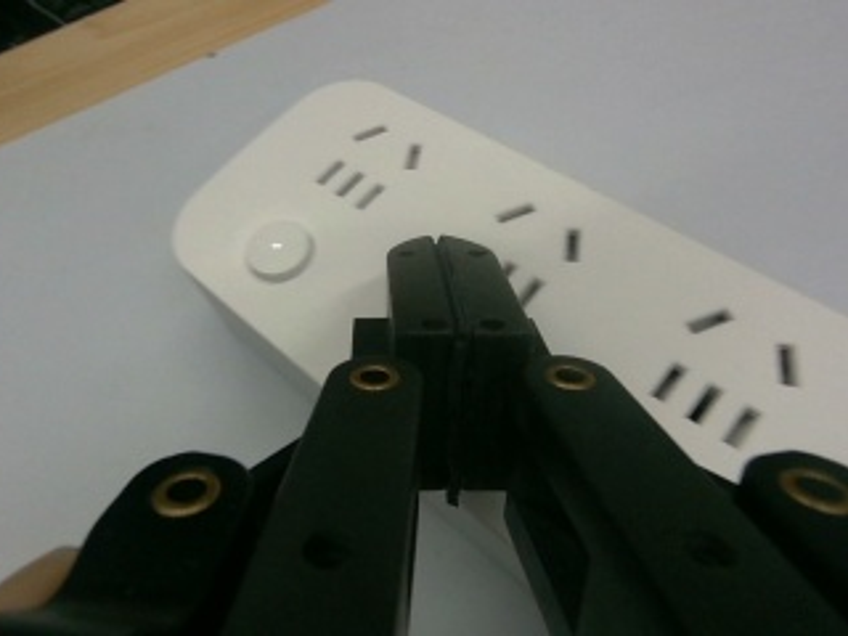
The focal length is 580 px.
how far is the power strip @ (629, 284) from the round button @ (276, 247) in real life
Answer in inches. They're about 3 in apart.
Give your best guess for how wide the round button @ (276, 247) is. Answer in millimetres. About 15 mm.
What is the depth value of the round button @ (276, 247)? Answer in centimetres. 13 cm, roughly.
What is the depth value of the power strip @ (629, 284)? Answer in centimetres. About 11 cm.
